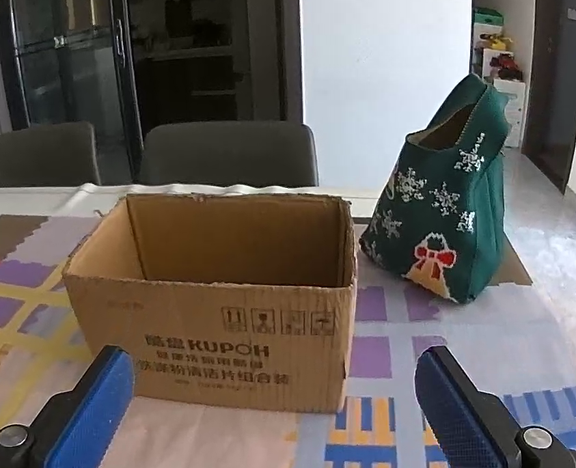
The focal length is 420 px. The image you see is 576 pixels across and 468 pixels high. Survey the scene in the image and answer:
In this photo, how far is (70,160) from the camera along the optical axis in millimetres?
957

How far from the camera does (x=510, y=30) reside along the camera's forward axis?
10.345 ft

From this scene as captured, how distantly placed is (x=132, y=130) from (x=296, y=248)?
1.513 metres

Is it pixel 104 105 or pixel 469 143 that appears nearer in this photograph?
pixel 469 143

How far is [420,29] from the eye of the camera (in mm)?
1279

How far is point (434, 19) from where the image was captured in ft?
4.112

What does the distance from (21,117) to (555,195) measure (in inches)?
128.14

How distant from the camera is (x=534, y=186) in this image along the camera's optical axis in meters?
2.590

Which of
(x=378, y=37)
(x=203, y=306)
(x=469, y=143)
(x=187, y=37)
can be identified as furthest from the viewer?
(x=187, y=37)

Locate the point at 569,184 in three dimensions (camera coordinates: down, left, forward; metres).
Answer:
(-0.326, -1.895, 2.363)

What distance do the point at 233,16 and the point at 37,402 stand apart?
1.620 metres

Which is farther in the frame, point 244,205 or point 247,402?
point 244,205

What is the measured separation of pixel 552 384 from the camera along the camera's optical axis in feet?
1.172

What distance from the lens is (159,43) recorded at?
319.8cm

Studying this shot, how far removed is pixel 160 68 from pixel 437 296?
11.312 ft

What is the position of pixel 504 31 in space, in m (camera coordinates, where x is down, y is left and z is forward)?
(-1.895, -2.056, 3.262)

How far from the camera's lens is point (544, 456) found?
67mm

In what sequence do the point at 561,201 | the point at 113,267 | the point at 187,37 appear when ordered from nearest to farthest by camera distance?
1. the point at 113,267
2. the point at 561,201
3. the point at 187,37

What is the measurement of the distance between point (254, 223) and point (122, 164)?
5.364ft

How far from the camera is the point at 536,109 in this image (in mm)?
3018

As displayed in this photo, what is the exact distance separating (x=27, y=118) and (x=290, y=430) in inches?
81.45

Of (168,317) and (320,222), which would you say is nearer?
(168,317)

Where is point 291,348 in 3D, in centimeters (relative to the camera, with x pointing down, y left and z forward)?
(8.6, -0.3, 31.2)
